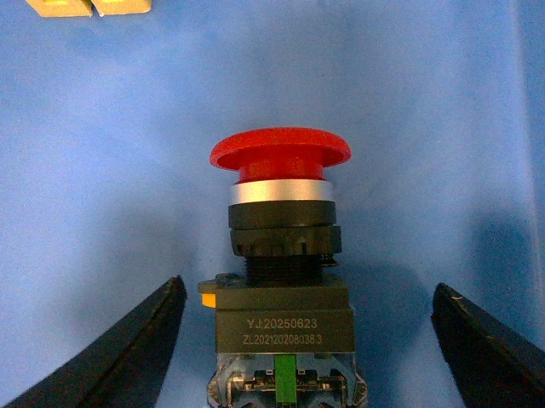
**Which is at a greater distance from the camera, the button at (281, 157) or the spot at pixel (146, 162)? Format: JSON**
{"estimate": "spot at pixel (146, 162)"}

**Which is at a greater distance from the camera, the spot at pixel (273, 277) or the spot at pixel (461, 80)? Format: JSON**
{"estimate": "spot at pixel (461, 80)"}

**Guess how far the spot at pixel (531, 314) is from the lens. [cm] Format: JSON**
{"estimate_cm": 10.1}

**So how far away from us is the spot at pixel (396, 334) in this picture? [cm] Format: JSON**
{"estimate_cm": 10.2}

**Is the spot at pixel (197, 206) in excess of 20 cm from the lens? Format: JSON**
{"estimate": false}

